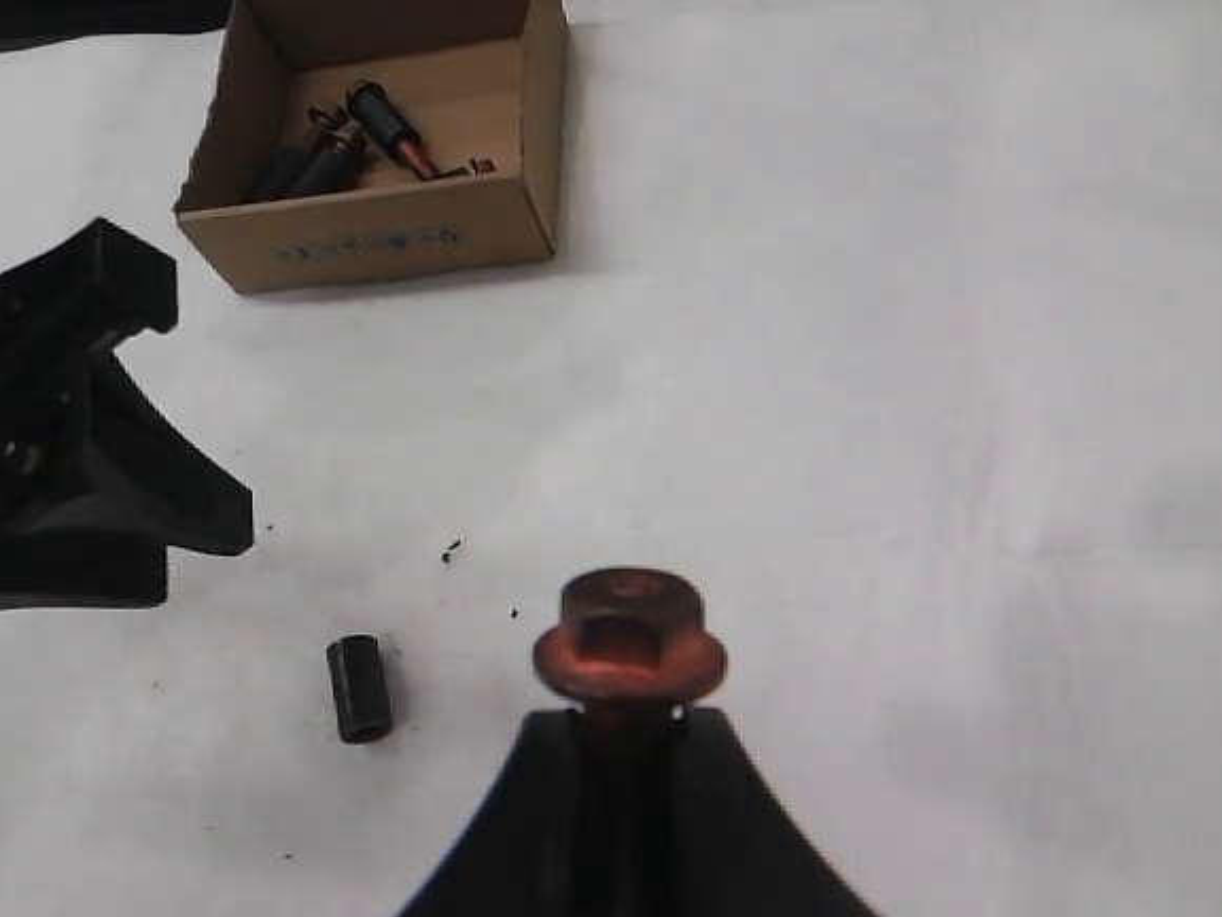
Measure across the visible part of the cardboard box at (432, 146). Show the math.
True size ≈ 15.2 cm
Endpoints: (198, 146), (561, 146)
Apparent size = 561 - 198 = 363 px
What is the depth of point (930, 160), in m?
0.427
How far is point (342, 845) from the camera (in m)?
0.344
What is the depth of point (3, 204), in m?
0.513
